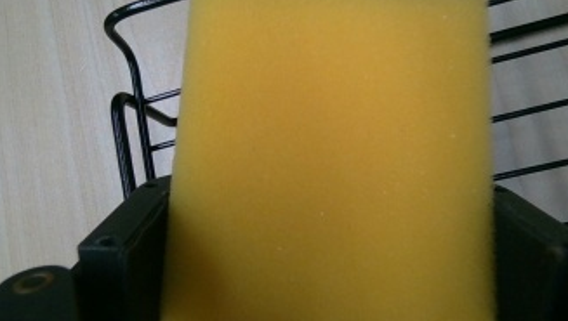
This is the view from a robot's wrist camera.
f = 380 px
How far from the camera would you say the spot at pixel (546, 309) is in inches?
About 2.5 inches.
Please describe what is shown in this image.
A yellow sponge-like block is positioned between the dark jaws of a gripper, with a black wire rack behind it on a pale wood-grain surface.
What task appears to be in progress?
Handling a sponge near a wire rack.
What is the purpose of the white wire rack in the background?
The wire rack is black rather than white, and its purpose is not evident from the image.
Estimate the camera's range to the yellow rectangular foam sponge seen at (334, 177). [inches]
About 2.9 inches.
